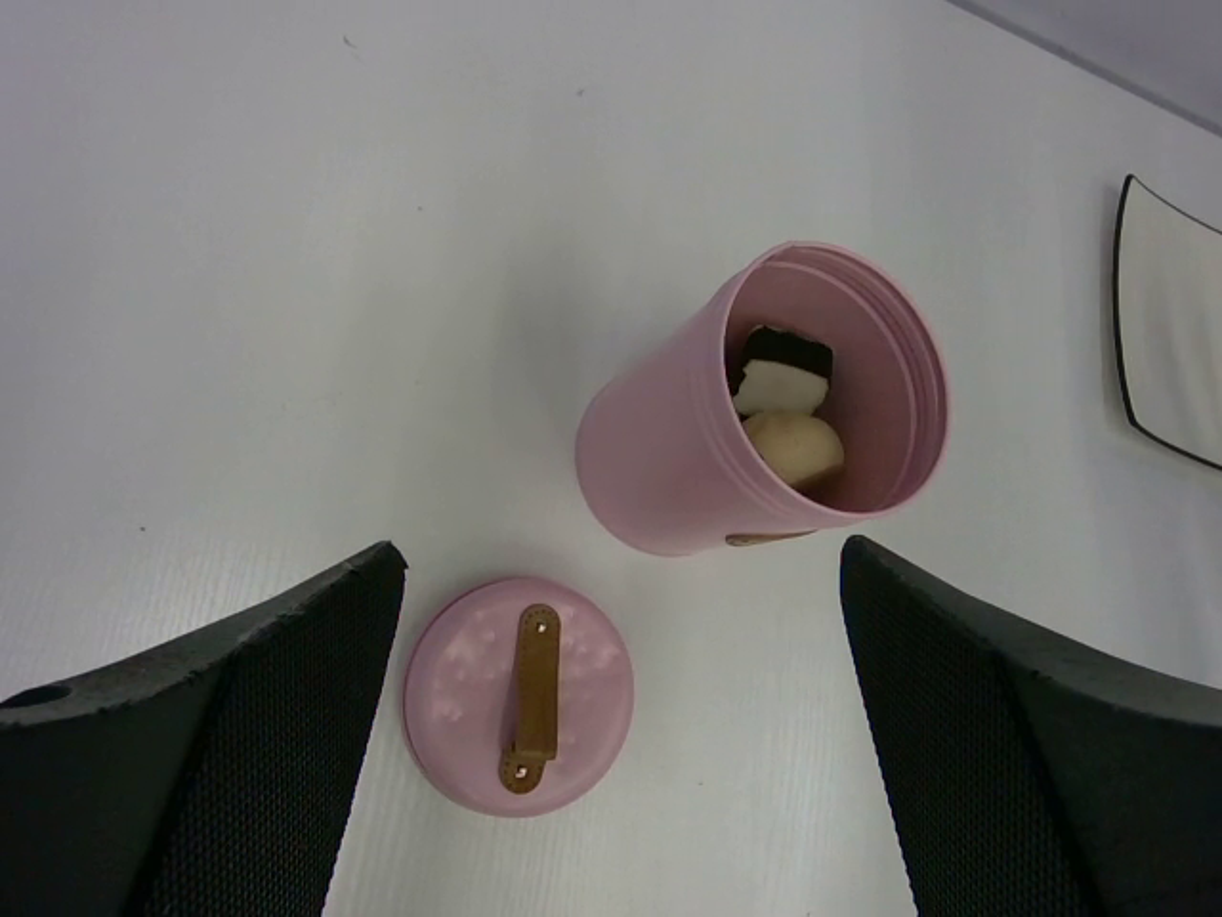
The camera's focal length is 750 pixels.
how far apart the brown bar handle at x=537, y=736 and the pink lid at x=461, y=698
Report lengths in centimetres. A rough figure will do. Approx. 4 cm
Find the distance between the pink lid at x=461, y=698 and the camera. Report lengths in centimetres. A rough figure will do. Approx. 33 cm
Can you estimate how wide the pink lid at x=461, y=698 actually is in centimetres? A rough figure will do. Approx. 11 cm
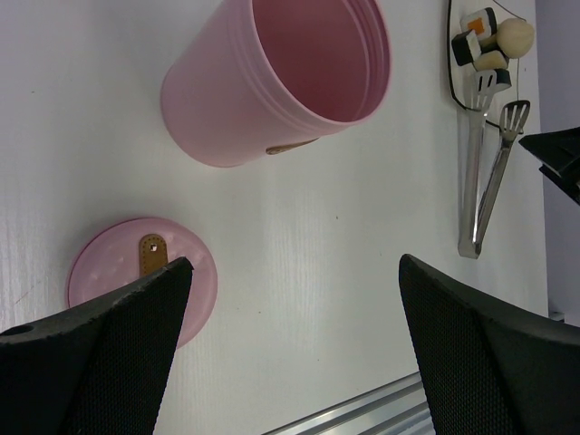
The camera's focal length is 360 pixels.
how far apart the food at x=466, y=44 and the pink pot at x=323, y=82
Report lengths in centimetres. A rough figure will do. Approx. 36 cm
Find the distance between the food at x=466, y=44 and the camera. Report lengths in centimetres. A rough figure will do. Approx. 51 cm
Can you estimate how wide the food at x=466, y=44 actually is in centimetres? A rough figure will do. Approx. 4 cm
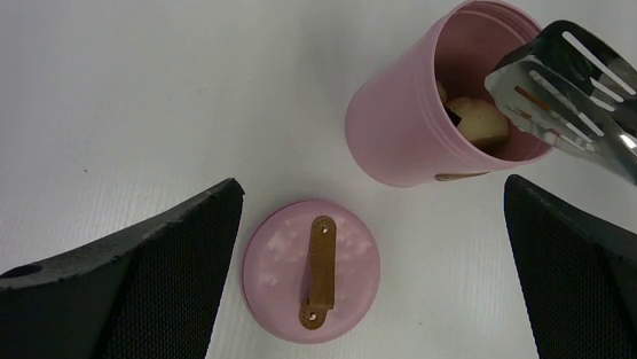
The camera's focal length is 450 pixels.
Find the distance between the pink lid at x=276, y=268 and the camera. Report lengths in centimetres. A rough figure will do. Approx. 33 cm
